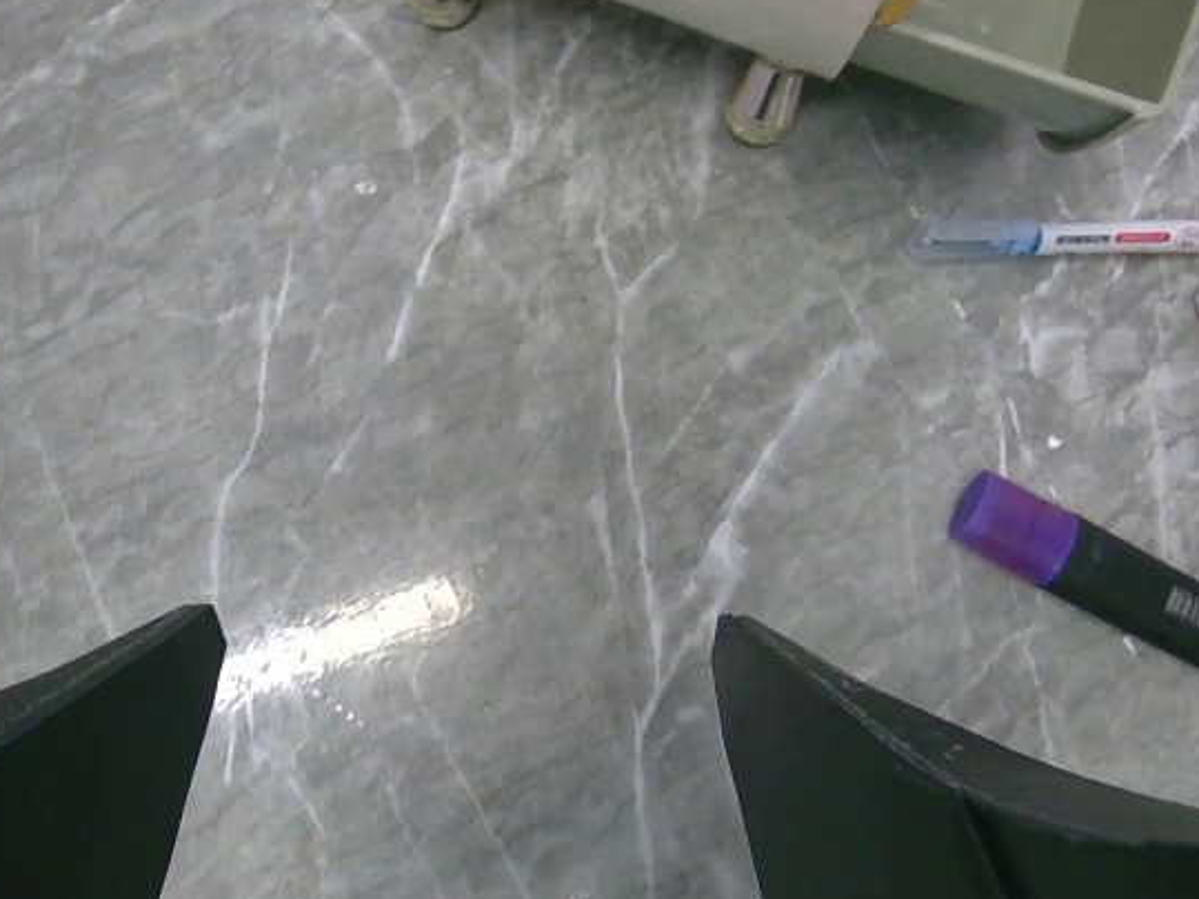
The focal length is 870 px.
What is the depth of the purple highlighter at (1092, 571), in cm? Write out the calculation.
Actual span: about 2.5 cm
Edge pixels: (1074, 605), (1112, 534)
Span in pixels = sqrt((1112 - 1074)^2 + (605 - 534)^2) = 81 px
Distance = focal length * actual span / span in pixels = 870 * 2.5 / 81 = 26.9 cm
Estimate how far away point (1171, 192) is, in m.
0.31
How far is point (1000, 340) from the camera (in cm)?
30.3
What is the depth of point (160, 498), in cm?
29.3
